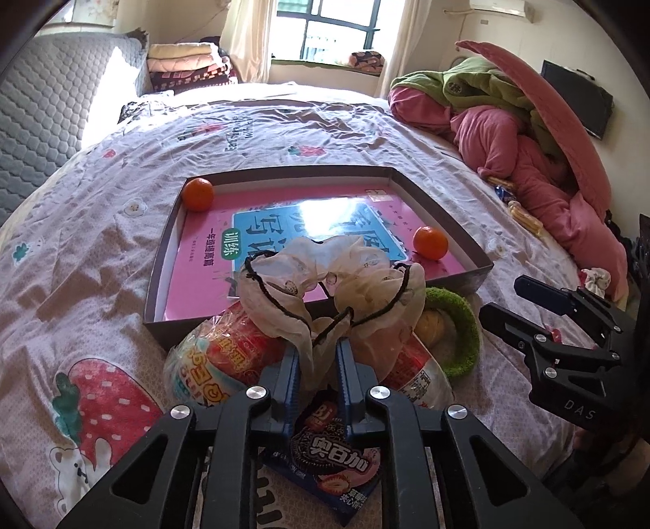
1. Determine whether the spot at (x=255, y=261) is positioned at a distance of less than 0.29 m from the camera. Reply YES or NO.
YES
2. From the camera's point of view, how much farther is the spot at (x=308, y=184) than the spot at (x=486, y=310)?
Estimated 0.194 m.
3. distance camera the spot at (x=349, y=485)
0.101 m or so.
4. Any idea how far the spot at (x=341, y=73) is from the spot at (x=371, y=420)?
Just about 3.130 m.
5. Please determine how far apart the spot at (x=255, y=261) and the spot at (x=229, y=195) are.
Straight line: 0.221 m.
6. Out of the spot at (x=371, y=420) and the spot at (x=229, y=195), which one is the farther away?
I think the spot at (x=229, y=195).
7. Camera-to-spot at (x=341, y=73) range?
Looks like 2.114 m.
